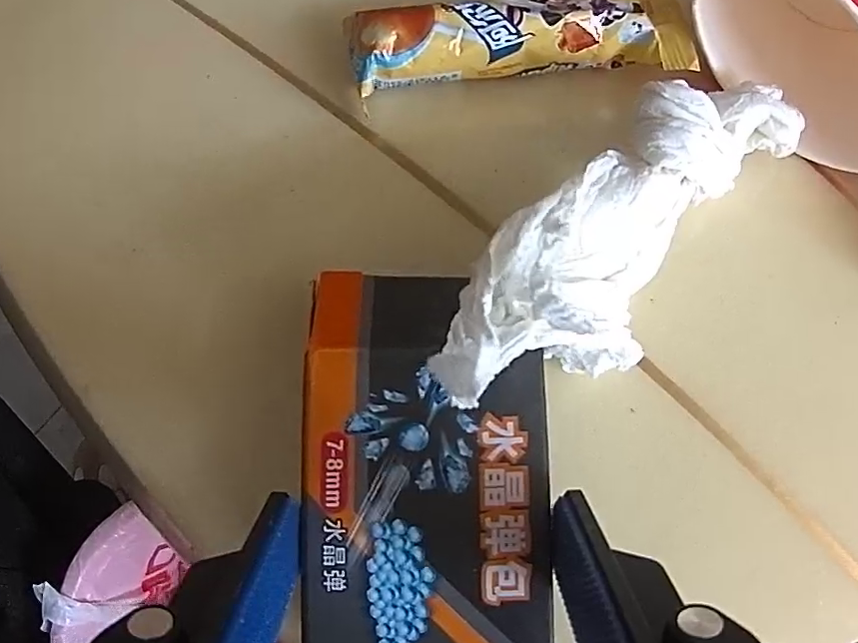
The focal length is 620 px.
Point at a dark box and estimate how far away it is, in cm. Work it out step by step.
Location: (424, 495)
Edges: (305, 492), (548, 492)
Apparent size = 548 - 305 = 243 px
Actual size: about 4.9 cm
Distance from the camera = focal length * actual size / apparent size = 620 * 4.9 / 243 = 12.5 cm
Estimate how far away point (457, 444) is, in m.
0.12
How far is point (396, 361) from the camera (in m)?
0.13
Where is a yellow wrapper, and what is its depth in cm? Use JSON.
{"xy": [640, 26], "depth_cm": 15.7}
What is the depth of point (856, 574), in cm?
13.4
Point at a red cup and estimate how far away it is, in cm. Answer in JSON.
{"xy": [807, 17], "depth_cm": 18.3}
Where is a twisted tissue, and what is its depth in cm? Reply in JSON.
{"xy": [557, 279], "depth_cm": 12.2}
